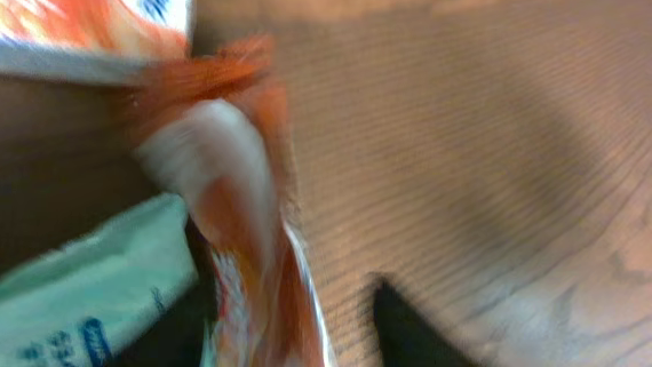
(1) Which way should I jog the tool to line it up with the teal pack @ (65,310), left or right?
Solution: Left, judging by the image.
